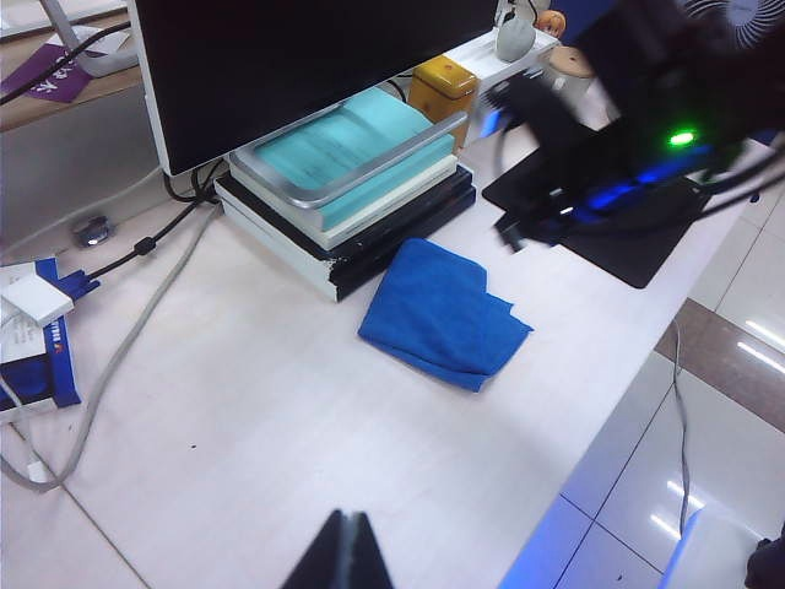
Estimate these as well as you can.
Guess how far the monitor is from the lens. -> Its depth is about 49.7 cm.
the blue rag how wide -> Probably around 17.9 cm.
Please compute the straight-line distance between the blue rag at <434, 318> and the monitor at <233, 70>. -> It's about 33.7 cm.
